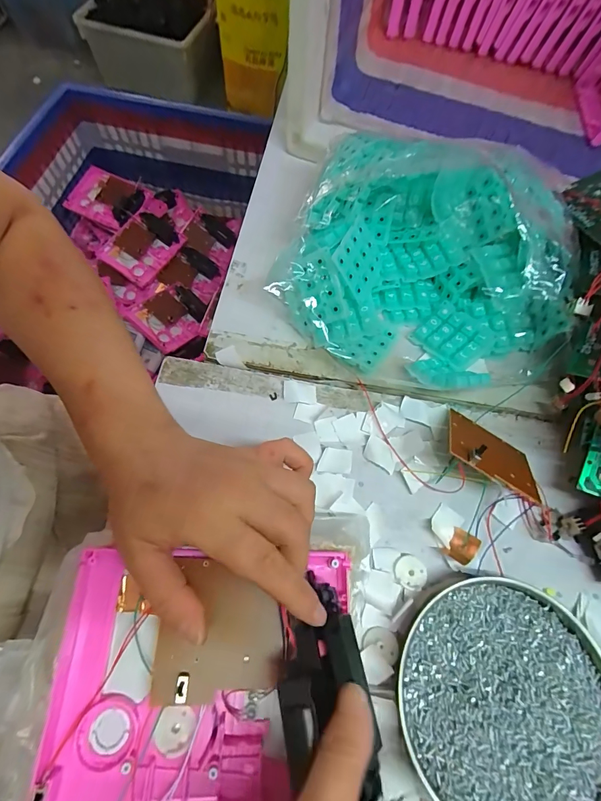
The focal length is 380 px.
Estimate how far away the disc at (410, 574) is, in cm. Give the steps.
Edges: (410, 554), (410, 590)
True span: about 2.6 cm
Apparent span = 590 - 554 = 36 px
Depth = focal length * true span / apparent span = 380 * 2.6 / 36 = 27.4 cm
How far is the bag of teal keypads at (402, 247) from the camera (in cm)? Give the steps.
Edges: (269, 274), (575, 272)
True span: about 26.3 cm
Apparent span = sqrt((575 - 269)^2 + (274 - 272)^2) = 306 px
Depth = focal length * true span / apparent span = 380 * 26.3 / 306 = 32.7 cm
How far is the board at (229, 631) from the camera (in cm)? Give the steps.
Edges: (205, 558), (205, 704)
True span: about 8.6 cm
Apparent span = 704 - 558 = 146 px
Depth = focal length * true span / apparent span = 380 * 8.6 / 146 = 22.4 cm
